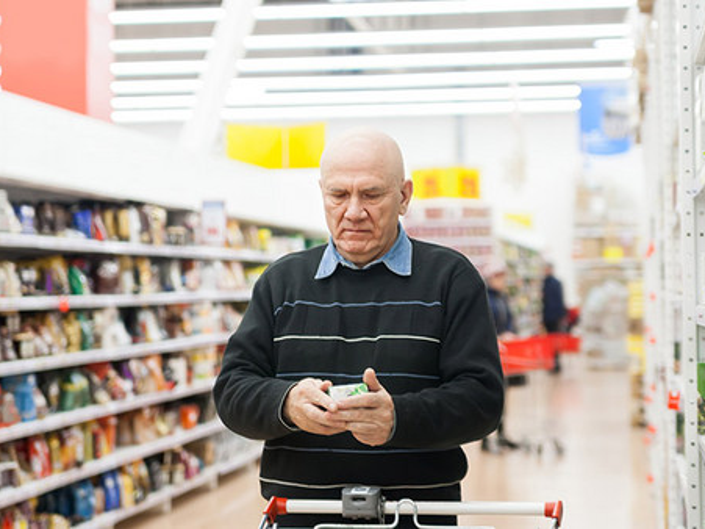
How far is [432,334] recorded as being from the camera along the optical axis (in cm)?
230

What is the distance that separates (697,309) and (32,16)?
4561mm

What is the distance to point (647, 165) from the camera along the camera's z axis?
24.2ft

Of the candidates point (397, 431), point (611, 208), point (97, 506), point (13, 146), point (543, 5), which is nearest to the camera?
point (397, 431)

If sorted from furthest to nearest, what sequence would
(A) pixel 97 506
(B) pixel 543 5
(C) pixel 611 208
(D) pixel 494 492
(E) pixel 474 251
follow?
1. (C) pixel 611 208
2. (E) pixel 474 251
3. (B) pixel 543 5
4. (D) pixel 494 492
5. (A) pixel 97 506

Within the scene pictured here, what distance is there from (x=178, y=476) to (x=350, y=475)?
504 centimetres

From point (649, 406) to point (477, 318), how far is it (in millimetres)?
5646

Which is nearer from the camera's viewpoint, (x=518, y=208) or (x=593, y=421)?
(x=593, y=421)

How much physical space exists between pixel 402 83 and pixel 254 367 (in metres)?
12.4

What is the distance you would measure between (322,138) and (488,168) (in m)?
12.5

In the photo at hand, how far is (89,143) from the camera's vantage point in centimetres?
589

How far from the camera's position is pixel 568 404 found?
42.1ft

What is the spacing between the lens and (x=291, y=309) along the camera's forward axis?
2401mm

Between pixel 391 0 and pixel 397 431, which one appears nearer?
pixel 397 431

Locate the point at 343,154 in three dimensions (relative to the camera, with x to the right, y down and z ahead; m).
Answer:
(-0.02, -0.26, 2.30)

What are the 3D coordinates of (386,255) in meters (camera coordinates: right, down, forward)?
(0.08, -0.02, 2.39)

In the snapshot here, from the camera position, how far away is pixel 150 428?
22.5 ft

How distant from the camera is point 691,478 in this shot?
303 cm

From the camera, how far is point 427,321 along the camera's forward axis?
7.57 feet

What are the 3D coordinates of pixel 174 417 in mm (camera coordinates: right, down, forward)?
(-1322, 1130, 7291)

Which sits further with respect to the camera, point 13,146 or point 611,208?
point 611,208

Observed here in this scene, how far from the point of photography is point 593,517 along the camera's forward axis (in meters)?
6.58

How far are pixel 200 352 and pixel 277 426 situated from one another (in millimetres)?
5637
